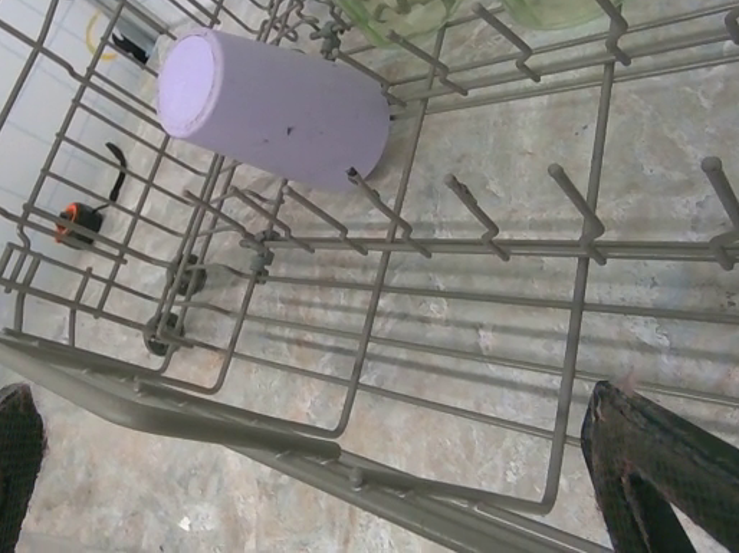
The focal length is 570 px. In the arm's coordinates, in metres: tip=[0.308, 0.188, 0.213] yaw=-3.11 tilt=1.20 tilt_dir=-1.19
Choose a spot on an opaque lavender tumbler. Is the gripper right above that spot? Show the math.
Opaque lavender tumbler: pixel (265, 111)
Where the gripper would land: (650, 522)
Offset right in the picture ≈ -0.094 m
Offset up in the picture ≈ 0.189 m
Picture right, in the arm's axes = (cos(yaw), sin(yaw)) = (cos(-3.11), sin(-3.11)) = (-1.000, -0.032)
Picture up, in the arm's axes = (-sin(yaw), cos(yaw)) = (0.032, -1.000)
Move = offset right × picture right + offset up × picture up = -0.094 × (-1.000, -0.032) + 0.189 × (0.032, -1.000) = (0.100, -0.186) m
Target = tip + move = (0.308, 0.188) + (0.100, -0.186) = (0.408, 0.002) m
Length of the move = √(0.100² + (-0.186)²) = 0.211 m
Lined up (within 0.02 m)? 0.211 ≥ 0.02, so no
